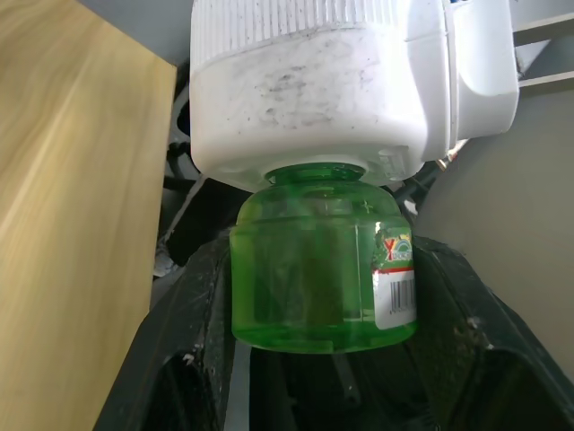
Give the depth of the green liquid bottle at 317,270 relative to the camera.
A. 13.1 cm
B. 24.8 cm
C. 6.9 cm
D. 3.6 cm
C
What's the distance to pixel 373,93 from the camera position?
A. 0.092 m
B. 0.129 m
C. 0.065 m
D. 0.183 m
C
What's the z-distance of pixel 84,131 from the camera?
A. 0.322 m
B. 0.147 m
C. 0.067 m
A
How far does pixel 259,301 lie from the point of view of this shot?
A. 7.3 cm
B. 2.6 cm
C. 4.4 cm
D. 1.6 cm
A
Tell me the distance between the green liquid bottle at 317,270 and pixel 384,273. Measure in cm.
1.4 cm
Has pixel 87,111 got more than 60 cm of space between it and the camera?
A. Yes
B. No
B
